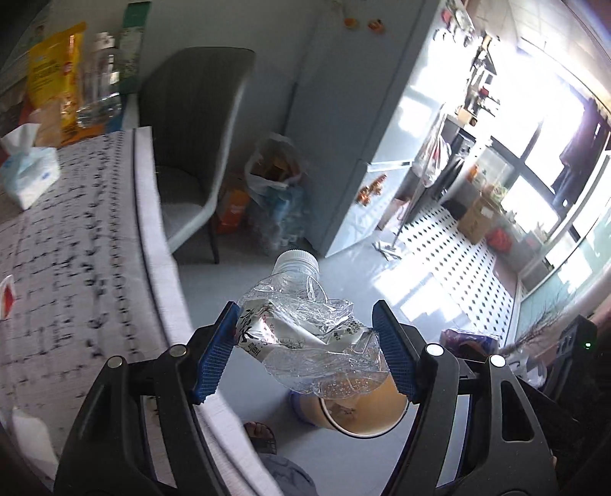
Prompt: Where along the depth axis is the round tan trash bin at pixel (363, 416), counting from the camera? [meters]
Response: 0.535

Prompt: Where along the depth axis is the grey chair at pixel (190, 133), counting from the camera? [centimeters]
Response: 63.6

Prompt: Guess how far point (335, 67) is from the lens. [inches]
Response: 29.7

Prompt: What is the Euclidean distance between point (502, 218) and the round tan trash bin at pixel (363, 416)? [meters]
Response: 2.609

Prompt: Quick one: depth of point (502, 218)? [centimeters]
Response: 193.7

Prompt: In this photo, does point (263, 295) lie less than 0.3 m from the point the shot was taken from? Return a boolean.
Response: True

